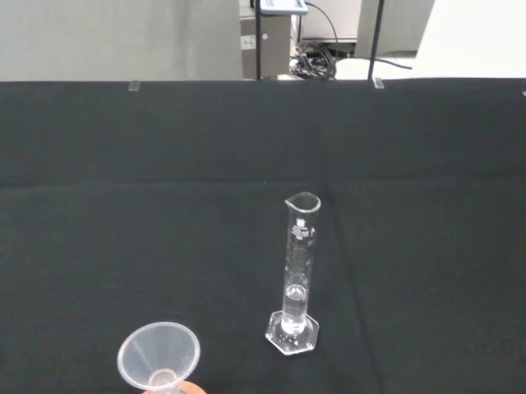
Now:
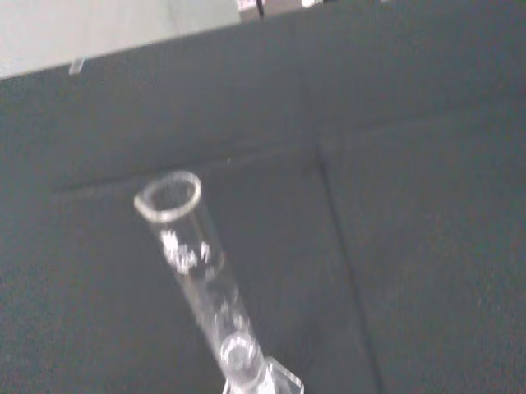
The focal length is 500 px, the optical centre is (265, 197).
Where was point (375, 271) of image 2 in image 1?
[364, 269]
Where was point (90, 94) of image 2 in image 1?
[149, 110]
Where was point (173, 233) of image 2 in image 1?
[304, 219]
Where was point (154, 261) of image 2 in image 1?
[214, 241]
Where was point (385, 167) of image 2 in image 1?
[373, 205]
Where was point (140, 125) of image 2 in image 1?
[193, 142]
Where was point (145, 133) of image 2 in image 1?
[198, 149]
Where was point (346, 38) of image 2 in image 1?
[348, 107]
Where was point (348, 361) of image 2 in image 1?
[346, 317]
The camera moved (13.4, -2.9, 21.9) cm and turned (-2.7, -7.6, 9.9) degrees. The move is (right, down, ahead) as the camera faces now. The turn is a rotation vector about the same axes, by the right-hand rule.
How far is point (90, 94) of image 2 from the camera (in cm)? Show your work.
Match in image 1: (149, 110)
Lens distortion: small
Without the rotation = (149, 110) rotated by (2.7, 7.6, -9.9) degrees = (201, 103)
Shift in x = 201 - 90 = 111 px
Pixels from centre = 201 - 265 = -64 px
Depth = (focal length * move right - pixels from centre * move ahead) / shift = (500 * 13.4 - (-64) * 21.9) / 111 = (6700 - (-1401.6)) / 111 = 8101.6 / 111 = 73.0 cm
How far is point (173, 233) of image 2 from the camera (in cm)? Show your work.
Match in image 1: (304, 219)
Lens distortion: small
Without the rotation = (304, 219) rotated by (2.7, 7.6, -9.9) degrees = (373, 183)
Shift in x = 373 - 173 = 200 px
Pixels from centre = 373 - 265 = 108 px
Depth = (focal length * move right - pixels from centre * move ahead) / shift = (500 * 13.4 - 108 * 21.9) / 200 = (6700 - 2365.2) / 200 = 4334.8 / 200 = 21.7 cm
